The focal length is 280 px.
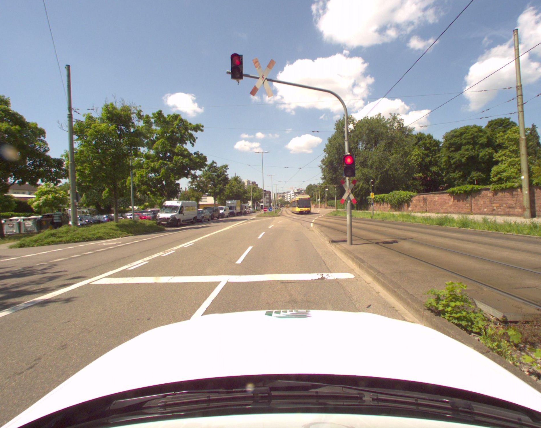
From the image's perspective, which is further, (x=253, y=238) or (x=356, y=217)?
(x=356, y=217)

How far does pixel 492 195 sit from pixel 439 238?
12714 mm

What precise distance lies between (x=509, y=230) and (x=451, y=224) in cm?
348

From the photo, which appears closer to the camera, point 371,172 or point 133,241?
point 133,241

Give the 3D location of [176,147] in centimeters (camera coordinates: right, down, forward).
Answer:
(-936, -669, 2840)

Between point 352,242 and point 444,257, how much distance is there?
3486 millimetres

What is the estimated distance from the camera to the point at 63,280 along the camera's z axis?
6477mm

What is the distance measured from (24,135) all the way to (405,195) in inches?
1354

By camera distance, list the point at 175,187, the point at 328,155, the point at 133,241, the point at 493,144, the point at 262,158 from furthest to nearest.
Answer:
the point at 493,144 → the point at 328,155 → the point at 262,158 → the point at 175,187 → the point at 133,241

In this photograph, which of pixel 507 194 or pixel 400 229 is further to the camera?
pixel 507 194

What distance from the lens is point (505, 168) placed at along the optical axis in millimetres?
60193

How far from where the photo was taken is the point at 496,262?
19.6ft

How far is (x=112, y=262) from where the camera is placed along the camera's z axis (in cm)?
839

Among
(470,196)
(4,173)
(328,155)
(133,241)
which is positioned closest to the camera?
(133,241)

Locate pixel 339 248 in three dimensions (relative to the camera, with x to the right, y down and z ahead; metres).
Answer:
(2.21, 1.06, 8.81)

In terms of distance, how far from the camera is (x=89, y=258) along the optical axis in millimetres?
9622

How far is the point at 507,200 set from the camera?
17.3 meters

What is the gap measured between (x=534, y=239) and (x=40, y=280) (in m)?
14.0

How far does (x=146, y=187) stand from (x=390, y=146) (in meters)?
40.7

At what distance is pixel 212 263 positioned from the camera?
765 centimetres

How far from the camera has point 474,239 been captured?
9.48 meters

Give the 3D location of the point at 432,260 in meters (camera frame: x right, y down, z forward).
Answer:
(3.78, 1.06, 6.33)

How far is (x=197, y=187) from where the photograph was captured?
42.0m
